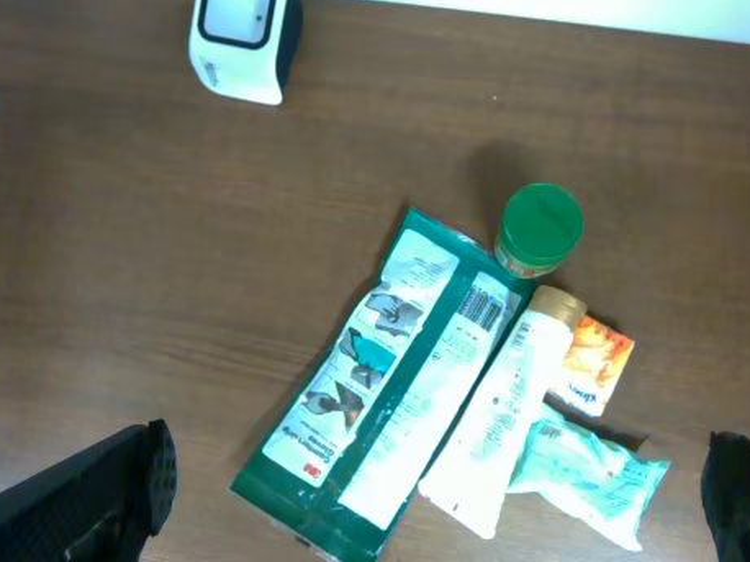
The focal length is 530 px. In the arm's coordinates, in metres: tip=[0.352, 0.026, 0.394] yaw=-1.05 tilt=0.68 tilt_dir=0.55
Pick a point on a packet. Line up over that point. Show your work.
Packet: at (578, 469)
Where the gripper would land: (435, 412)
Offset right in the image ≈ 0.121 m
Offset up in the image ≈ -0.045 m
Image right, in the arm's axes = (cos(yaw), sin(yaw)) = (cos(-1.05), sin(-1.05)) = (0.498, -0.867)
Image up, in the arm's axes = (-sin(yaw), cos(yaw)) = (0.867, 0.498)
Move = offset right × image right + offset up × image up = 0.121 × (0.498, -0.867) + (-0.045) × (0.867, 0.498) = (0.021, -0.127) m
New position = tip + move = (0.352, 0.026) + (0.021, -0.127) = (0.373, -0.101) m
Length of the move = √(0.021² + (-0.127)²) = 0.129 m
Already lined up (within 0.02 m)? 0.129 ≥ 0.02, so no
